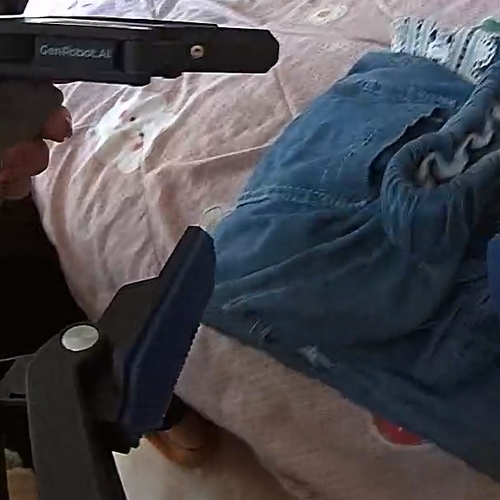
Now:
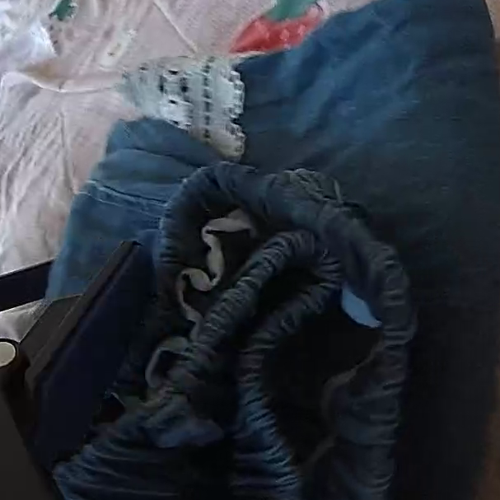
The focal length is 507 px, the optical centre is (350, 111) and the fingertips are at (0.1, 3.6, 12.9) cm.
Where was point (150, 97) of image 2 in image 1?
[420, 39]
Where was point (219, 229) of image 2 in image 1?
out of view
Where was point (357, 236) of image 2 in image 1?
out of view
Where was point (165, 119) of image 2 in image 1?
[427, 55]
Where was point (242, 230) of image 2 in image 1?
out of view
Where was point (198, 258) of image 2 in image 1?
[497, 101]
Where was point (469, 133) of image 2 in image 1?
out of view
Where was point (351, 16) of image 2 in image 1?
out of view
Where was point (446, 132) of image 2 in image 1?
out of view
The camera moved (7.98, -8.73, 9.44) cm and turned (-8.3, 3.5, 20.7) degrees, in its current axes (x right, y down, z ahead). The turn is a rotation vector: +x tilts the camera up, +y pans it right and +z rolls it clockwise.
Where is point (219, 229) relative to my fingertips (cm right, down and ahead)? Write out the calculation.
In image 1: out of view, so can't triangulate
Depth ≈ 12.9 cm
Right of the camera ≈ -3.5 cm
Down from the camera ≈ 3.1 cm
From the fingertips = (right, down, depth) - fingertips = (-3.5, 3.1, 12.9) - (0.1, 3.6, 12.9) = (-3.6, -0.5, 0.0) cm
Between the fingers? maybe
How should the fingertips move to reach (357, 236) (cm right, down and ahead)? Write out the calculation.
In image 1: out of view, so can't triangulate
Depth ≈ 11.2 cm
Right of the camera = (x - centre x) × depth / focal length = (357 - 350) × 11.2 / 507 = 0.2 cm
Down from the camera = (y - centre y) × depth / focal length = (236 - 111) × 11.2 / 507 = 2.8 cm
From the fingertips = (right, down, depth) - fingertips = (0.2, 2.8, 11.2) - (0.1, 3.6, 12.9) = (0.1, -0.8, -1.7) cm
Between the fingers? maybe
